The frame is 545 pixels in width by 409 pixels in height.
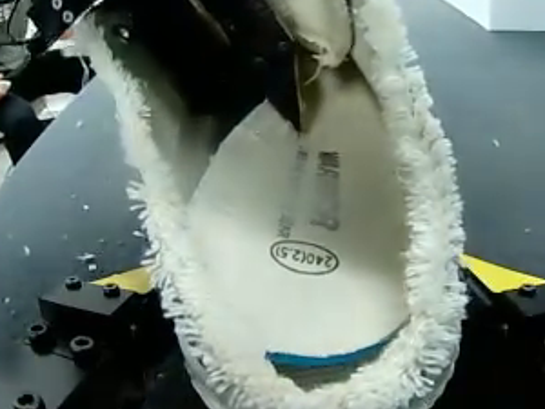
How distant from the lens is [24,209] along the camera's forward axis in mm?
180

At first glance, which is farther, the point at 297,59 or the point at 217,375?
the point at 297,59

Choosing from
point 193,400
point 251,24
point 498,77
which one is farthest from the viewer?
point 498,77

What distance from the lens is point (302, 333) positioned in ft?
0.271

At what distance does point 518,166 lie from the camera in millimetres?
156

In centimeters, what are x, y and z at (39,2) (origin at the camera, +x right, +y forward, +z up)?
(-9.3, 11.2, 7.0)

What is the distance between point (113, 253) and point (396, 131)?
0.399 ft

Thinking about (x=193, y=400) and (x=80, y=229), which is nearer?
(x=193, y=400)

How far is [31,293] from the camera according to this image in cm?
13.7

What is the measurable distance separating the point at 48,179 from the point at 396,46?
201 mm

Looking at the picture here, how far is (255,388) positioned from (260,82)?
0.369ft

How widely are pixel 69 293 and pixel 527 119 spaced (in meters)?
0.229

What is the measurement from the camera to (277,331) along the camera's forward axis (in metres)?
0.083

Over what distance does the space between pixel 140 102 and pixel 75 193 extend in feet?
0.313

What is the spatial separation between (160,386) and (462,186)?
5.62 inches

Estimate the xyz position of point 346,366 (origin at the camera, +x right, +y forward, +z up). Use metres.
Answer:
(0.014, 0.075, -0.035)

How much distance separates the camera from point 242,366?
0.241 ft

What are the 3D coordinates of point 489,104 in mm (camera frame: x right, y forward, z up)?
(131, 200, 57)

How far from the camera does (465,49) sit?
26.4 cm

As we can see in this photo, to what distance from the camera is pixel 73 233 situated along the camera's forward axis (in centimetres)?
16.2

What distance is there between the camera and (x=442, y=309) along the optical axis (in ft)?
0.223

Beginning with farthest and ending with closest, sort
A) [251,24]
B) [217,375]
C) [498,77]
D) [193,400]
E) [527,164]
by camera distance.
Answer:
1. [498,77]
2. [527,164]
3. [251,24]
4. [193,400]
5. [217,375]

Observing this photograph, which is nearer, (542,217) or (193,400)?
(193,400)
